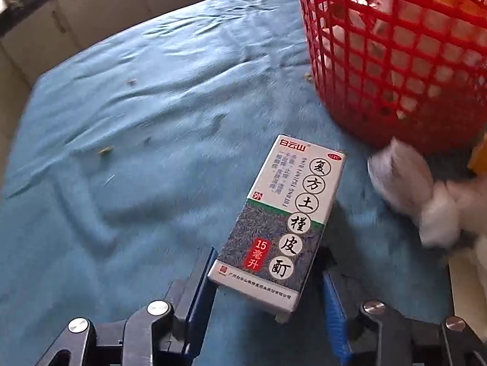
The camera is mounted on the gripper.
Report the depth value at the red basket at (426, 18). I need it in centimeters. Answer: 7.7 centimeters.
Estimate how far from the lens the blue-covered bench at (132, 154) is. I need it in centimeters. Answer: 18.2 centimeters.
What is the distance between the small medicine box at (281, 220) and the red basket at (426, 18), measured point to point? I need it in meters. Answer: 0.097 meters.
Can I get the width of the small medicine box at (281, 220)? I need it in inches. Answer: 1.3 inches.
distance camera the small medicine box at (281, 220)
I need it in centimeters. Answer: 10.5 centimeters.
